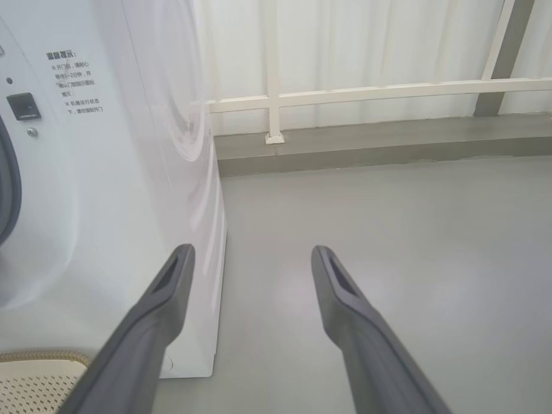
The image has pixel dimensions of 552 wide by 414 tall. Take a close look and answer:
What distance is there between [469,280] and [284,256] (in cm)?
40.5

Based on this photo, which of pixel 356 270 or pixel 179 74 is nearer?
pixel 179 74

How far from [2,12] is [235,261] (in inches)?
24.30

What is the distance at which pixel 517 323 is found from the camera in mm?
575

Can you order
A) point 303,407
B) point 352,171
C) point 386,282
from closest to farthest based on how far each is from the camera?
1. point 303,407
2. point 386,282
3. point 352,171

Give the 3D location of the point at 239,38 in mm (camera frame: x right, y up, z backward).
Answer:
(-128, 569, -1033)

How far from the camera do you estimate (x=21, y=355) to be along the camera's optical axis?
371mm

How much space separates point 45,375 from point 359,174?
40.17 inches

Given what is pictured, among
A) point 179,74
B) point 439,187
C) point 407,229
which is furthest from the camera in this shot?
point 439,187

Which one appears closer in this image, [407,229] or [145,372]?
[145,372]

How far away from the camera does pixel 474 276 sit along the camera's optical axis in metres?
0.679

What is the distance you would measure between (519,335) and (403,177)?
611 millimetres

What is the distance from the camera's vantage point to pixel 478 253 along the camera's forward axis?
2.436 feet

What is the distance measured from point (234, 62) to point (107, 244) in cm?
94.8

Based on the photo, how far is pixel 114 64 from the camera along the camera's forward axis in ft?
0.721

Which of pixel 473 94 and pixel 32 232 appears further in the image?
pixel 473 94

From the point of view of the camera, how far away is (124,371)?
5.5cm

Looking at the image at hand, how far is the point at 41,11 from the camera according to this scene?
7.55 inches

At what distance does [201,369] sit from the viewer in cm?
44.7

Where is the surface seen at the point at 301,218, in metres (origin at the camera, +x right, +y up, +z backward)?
(0.071, -0.033, -0.882)

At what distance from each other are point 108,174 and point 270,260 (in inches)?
20.54

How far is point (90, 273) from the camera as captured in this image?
0.316 meters

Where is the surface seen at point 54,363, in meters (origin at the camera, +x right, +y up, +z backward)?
(-0.320, -0.227, -0.377)
